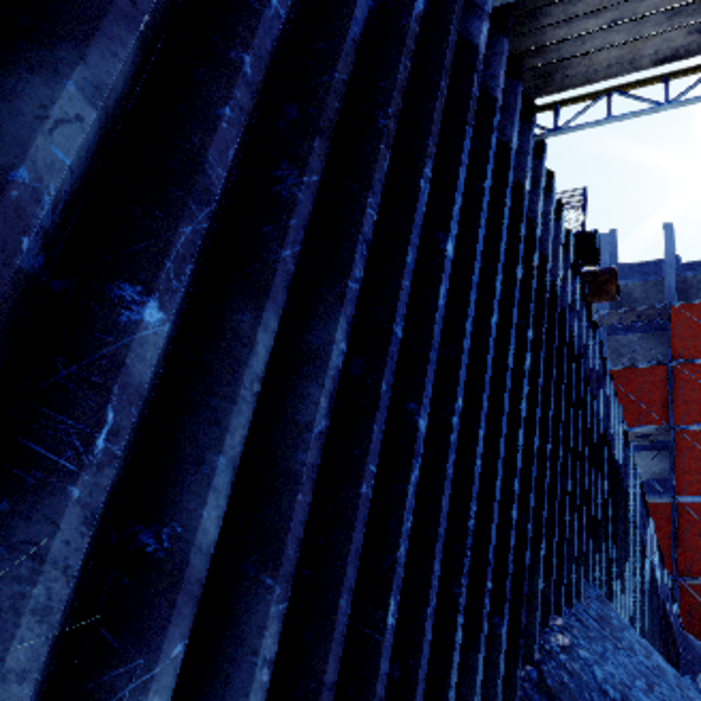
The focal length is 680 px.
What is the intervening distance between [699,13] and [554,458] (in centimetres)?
429

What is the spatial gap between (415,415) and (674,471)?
3608cm

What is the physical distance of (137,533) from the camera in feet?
6.91

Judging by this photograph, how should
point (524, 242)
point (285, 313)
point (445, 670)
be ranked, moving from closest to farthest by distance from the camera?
point (285, 313), point (445, 670), point (524, 242)

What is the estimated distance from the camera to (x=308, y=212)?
300 cm

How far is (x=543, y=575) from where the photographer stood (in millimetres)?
6404

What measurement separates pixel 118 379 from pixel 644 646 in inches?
309

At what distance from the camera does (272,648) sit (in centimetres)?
245

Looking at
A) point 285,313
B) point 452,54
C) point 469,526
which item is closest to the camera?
point 285,313

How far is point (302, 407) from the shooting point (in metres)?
2.88

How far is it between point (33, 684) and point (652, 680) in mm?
6817

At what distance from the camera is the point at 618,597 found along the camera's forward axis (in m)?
10.2

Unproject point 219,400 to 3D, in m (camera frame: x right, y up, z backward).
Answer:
(-0.46, -0.19, -2.40)

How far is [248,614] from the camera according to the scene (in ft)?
7.97

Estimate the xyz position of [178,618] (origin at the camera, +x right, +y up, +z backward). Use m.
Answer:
(-0.53, -0.83, -2.05)

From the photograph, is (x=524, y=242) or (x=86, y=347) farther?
(x=524, y=242)

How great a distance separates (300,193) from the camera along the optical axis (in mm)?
2952

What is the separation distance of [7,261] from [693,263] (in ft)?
170

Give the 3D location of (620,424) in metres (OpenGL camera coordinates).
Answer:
(4.73, -1.33, -11.79)

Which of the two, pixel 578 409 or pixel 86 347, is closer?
pixel 86 347

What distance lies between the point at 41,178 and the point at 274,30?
4.79 feet

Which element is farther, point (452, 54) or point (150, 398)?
point (452, 54)

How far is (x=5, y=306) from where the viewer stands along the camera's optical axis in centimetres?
172
